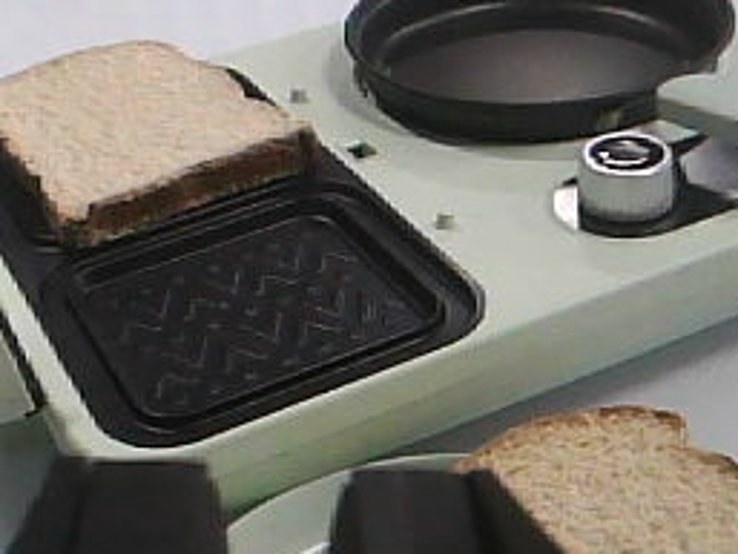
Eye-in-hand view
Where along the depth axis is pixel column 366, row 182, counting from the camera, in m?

I'd estimate 0.539 m.

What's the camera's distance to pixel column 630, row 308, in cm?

About 48.3 cm from the camera.

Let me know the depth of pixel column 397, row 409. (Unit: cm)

Roughly 45.2 cm.

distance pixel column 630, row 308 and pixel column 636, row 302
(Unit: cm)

Somewhere around 0.3 cm.

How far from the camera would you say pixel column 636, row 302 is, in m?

Somewhere near 0.483 m.

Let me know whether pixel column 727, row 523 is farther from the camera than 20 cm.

Yes

